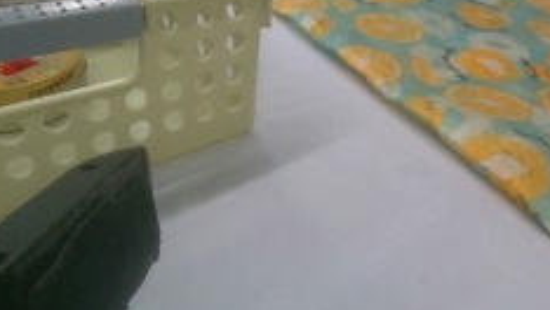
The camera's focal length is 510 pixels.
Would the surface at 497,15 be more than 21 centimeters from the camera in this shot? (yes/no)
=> yes
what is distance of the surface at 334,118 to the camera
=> 27.7 centimeters
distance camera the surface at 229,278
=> 19.1 centimeters
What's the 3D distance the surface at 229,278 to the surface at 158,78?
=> 8.4 centimeters
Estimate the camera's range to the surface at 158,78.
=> 21.2 centimeters
